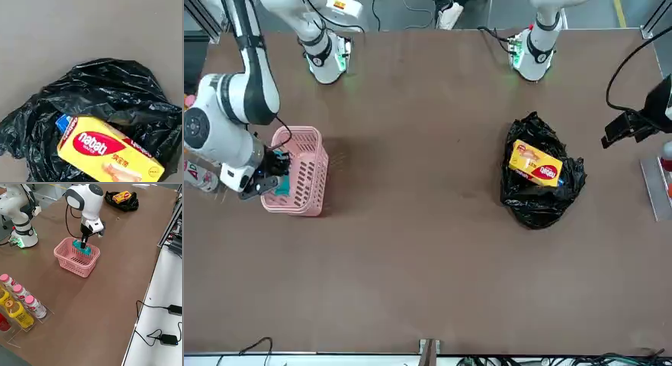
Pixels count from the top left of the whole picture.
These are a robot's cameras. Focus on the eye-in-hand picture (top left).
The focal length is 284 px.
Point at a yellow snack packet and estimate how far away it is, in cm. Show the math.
Pixel: (110, 158)
Edges: (94, 178), (122, 134)
Span in pixels = √((122 - 94)² + (178 - 134)²) = 52 px
True span ≈ 10.3 cm
Depth = focal length · true span / span in pixels = 284 · 10.3 / 52 = 56.3 cm
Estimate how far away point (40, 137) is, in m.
0.607
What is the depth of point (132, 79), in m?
0.577
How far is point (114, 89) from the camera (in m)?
0.572
